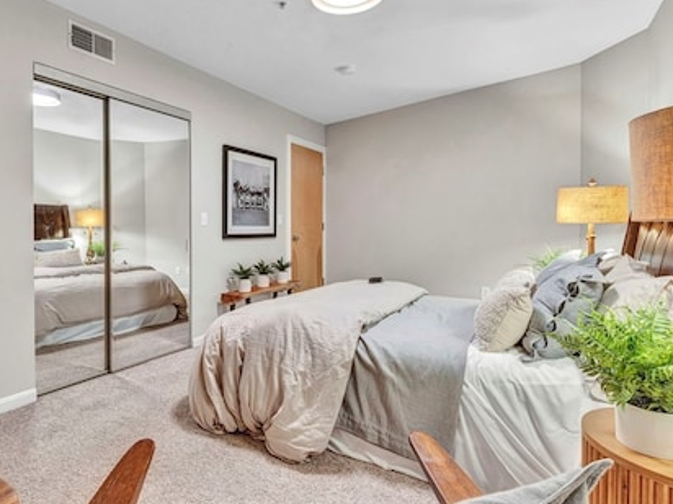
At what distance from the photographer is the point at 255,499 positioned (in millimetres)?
1695

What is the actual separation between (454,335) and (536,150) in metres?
2.86

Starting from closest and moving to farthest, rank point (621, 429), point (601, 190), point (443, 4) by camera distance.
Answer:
point (621, 429)
point (443, 4)
point (601, 190)

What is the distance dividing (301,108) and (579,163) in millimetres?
2761

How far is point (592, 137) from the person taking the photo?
3916mm

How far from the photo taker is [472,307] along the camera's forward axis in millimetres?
2886

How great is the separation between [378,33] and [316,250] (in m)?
2.82

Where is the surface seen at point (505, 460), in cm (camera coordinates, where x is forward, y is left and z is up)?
(178, -63, -80)

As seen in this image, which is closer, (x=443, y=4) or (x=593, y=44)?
(x=443, y=4)

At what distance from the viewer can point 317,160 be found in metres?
5.27

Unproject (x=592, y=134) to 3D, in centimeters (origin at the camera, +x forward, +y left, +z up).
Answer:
(392, -214, 102)

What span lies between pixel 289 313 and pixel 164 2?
207 cm

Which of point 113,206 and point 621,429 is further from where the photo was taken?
point 113,206

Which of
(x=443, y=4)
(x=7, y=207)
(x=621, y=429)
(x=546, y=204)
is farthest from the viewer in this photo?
(x=546, y=204)

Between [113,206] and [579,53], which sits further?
[579,53]

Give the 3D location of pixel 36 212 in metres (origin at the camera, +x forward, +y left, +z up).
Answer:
(2.38, 1.88, 0.24)

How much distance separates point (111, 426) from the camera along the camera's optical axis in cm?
215

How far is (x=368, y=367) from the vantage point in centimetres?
196

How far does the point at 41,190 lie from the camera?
2.41m

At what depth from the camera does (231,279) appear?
399cm

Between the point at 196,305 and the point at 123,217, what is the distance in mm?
1030

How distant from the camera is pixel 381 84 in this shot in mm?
4078

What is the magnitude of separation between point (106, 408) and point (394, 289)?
1995 mm
